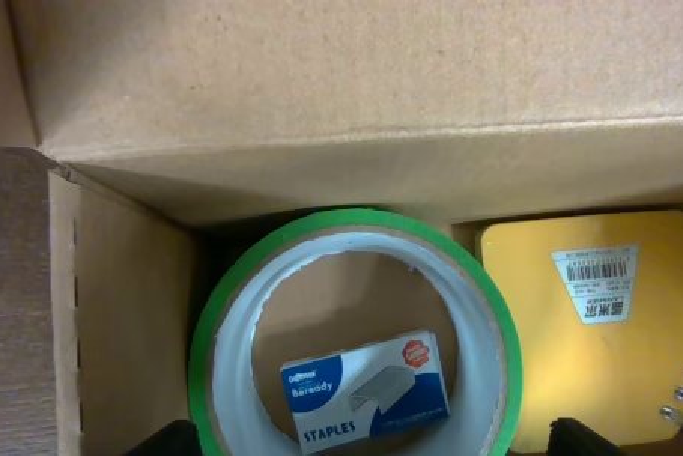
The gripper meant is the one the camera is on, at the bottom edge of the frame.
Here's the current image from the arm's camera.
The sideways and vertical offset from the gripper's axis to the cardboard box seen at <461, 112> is 0.015 metres right and 0.060 metres up.
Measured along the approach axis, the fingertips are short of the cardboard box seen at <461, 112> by 0.019 metres.
